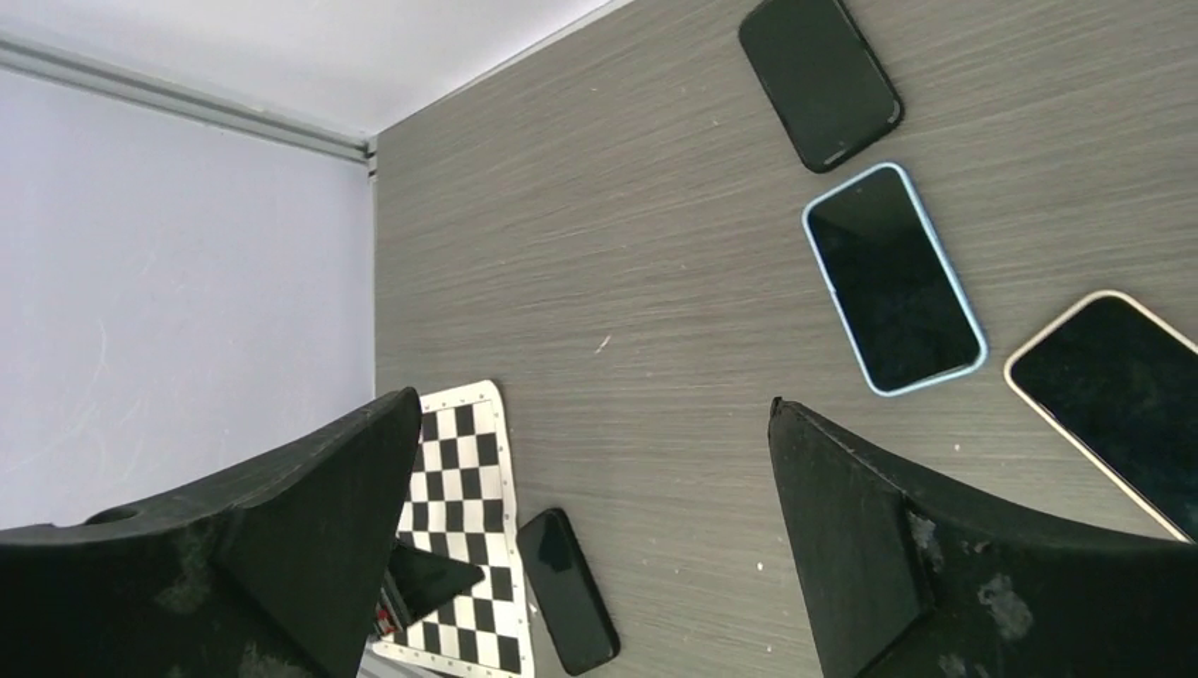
If the blue phone at 909,321 must end up exactly halfway across the photo, which way does it travel, left or right?
A: right B: left
-> B
Once the picture is given a quarter turn to the left, is the blue phone at 909,321 positioned lower or higher than the black-cased phone at 584,636?
A: higher B: lower
-> A
To reach the phone case at 883,165 from the image centre, should the gripper move towards or away from the image's right edge?
A: away from B: towards
-> B
Compared with the left side of the image, does the right side show less or more of the phone case at 883,165?
A: more B: less
-> A
